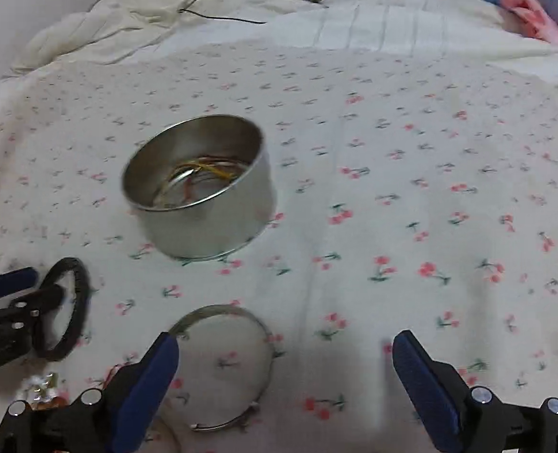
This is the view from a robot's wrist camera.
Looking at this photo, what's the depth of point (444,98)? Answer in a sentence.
The depth is 10.2 inches.
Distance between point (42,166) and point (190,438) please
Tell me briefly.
Straight line: 14.0 inches.
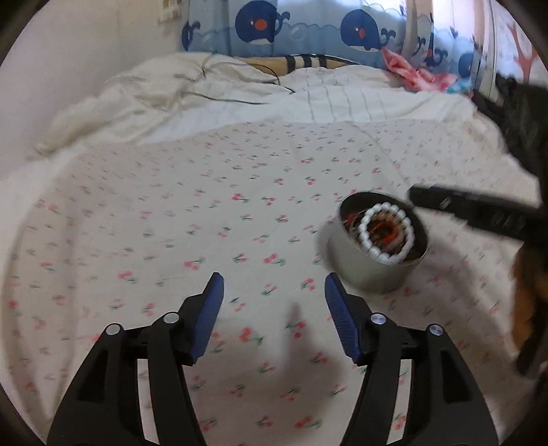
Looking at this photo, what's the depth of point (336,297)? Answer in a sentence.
The depth is 3.9 inches.
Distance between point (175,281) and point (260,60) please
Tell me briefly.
Straight line: 34.7 inches.
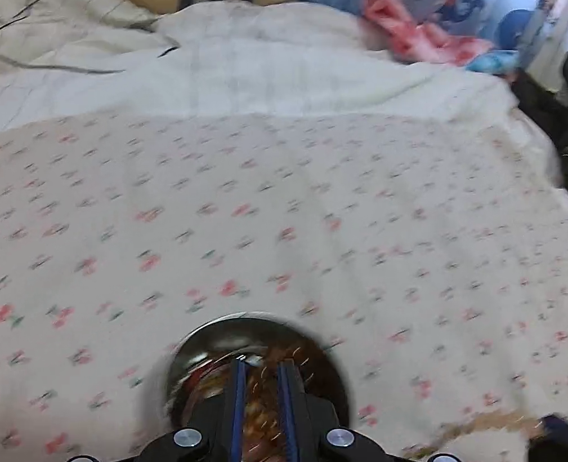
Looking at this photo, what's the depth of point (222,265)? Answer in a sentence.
The depth is 9.8 inches.
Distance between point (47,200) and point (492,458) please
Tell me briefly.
Straight line: 15.8 inches.
